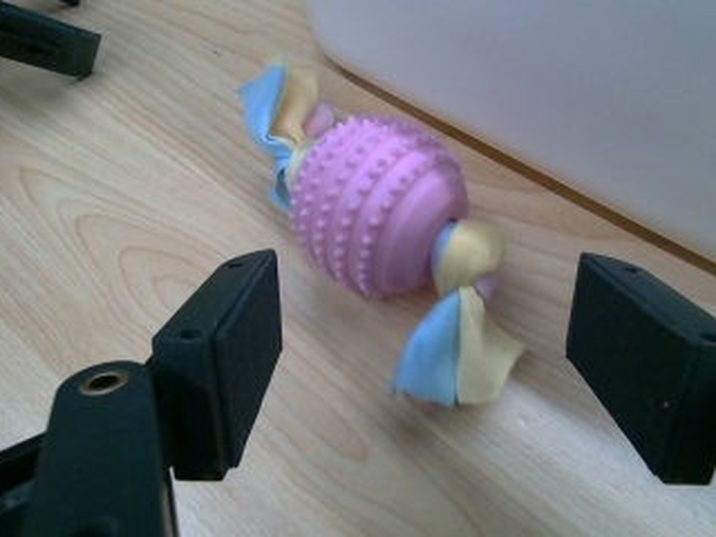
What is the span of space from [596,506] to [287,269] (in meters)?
0.13

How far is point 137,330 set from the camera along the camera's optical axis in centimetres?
18.0

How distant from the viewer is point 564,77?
0.499 feet

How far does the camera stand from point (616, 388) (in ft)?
0.28

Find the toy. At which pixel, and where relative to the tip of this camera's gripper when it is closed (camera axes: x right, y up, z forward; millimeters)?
[377, 206], offset (-10, 23, 21)

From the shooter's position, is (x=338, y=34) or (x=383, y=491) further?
(x=338, y=34)

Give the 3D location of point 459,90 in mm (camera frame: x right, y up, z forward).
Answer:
(39, 69, 185)

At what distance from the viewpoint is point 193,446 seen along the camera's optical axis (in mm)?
74

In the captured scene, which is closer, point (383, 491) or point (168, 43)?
point (383, 491)

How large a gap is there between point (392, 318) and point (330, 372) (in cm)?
2.8

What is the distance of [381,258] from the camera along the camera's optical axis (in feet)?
0.45

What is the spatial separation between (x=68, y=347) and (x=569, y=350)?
0.551 feet

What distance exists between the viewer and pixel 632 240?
175mm

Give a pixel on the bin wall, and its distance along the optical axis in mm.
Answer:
(632, 115), 145 mm

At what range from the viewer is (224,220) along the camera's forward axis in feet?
0.66

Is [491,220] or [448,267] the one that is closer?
[448,267]

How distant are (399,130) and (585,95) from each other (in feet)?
0.21

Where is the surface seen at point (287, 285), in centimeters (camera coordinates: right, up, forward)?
(-2.6, -0.6, 18.2)

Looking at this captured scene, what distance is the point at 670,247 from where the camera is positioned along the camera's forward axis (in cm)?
17.2
